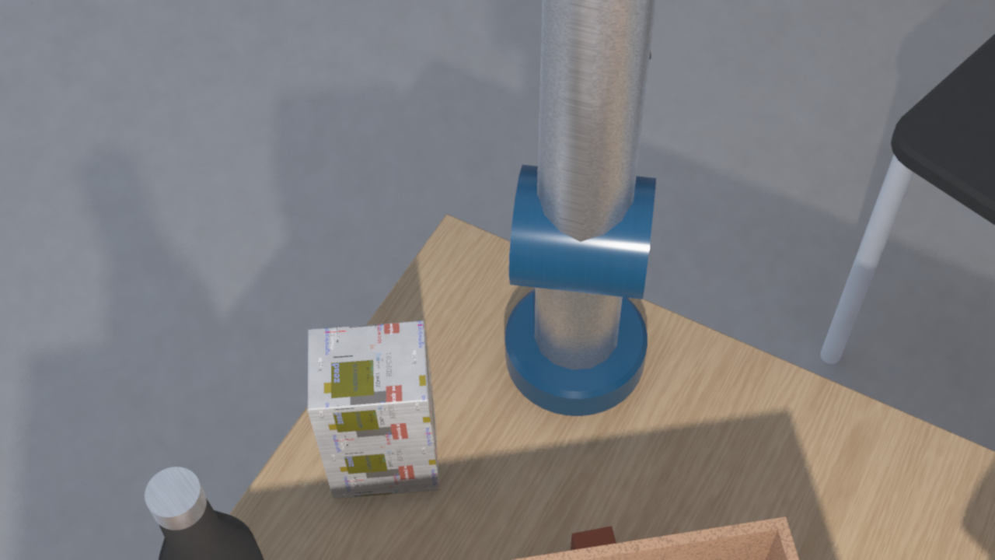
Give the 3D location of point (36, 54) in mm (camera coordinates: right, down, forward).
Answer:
(-783, -384, 2132)

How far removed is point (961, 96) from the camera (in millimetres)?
1421

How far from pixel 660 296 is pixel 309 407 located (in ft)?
3.510

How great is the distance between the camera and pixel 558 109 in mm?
743

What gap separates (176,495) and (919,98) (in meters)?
1.659

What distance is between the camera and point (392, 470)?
90.0cm

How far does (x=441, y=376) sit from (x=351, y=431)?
15.4 cm

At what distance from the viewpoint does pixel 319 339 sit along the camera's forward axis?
0.850 meters

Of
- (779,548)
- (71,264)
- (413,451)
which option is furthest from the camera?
(71,264)

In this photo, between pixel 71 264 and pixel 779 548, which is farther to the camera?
pixel 71 264

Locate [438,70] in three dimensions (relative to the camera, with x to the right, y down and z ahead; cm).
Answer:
(-9.9, -35.0, 209.3)

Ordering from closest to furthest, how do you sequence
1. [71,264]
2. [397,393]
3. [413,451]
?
[397,393] → [413,451] → [71,264]

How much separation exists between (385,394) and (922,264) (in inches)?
49.04

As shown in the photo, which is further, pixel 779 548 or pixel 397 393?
pixel 397 393

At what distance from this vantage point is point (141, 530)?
5.348 ft

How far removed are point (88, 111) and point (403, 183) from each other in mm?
547

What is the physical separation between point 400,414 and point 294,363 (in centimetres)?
96.5

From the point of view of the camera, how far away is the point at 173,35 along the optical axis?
7.059 feet

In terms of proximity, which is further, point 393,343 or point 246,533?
point 393,343

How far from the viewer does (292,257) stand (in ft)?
6.159

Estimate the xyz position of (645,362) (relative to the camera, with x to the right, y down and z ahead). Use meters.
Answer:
(0.117, 0.066, 0.993)

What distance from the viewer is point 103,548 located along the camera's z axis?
1617mm

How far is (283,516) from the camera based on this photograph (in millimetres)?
923
